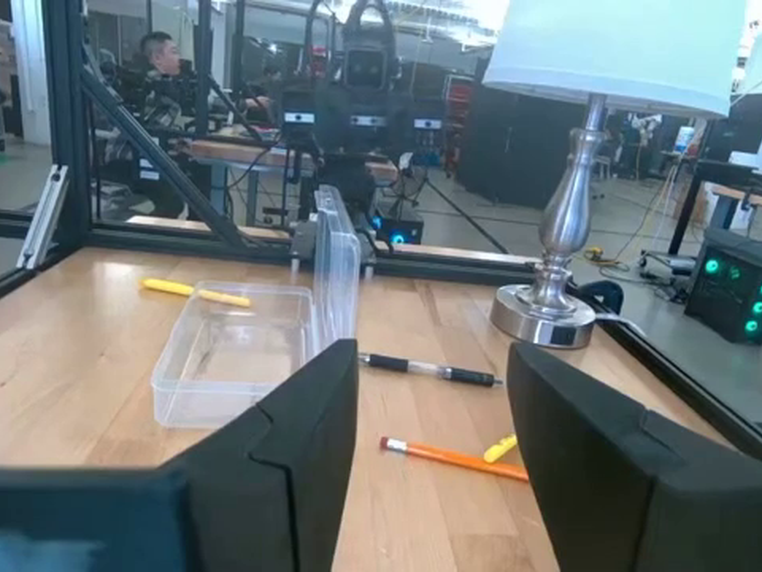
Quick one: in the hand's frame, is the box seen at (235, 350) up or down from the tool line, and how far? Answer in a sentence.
The up/down move of the end effector in its own frame that lines it up with the box seen at (235, 350) is 180 mm down.
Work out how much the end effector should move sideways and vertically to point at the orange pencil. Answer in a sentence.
The move is 50 mm right and 205 mm down.
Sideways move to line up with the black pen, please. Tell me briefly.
17 mm left to line up with the black pen.
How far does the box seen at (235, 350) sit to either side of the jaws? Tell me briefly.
161 mm left or so.
